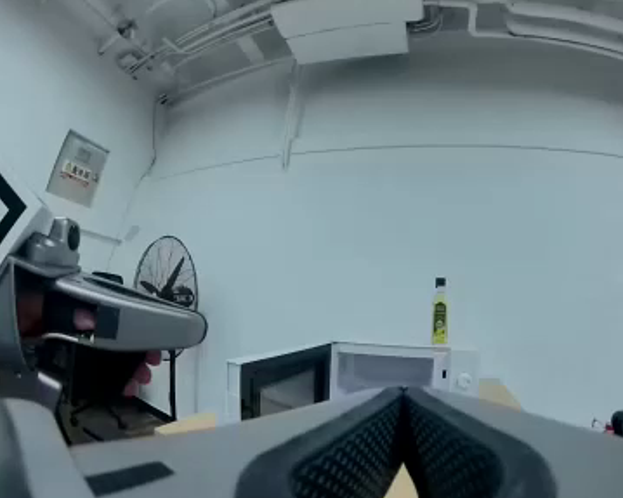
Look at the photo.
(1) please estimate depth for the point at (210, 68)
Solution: 2.29 m
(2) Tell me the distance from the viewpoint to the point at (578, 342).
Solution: 0.83 m
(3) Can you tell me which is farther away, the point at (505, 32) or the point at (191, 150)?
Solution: the point at (191, 150)
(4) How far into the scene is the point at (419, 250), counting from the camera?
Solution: 1.34 m
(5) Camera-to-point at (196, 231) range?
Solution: 2.10 m
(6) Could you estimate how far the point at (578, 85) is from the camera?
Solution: 1.07 m
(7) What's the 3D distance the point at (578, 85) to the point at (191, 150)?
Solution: 3.26 m
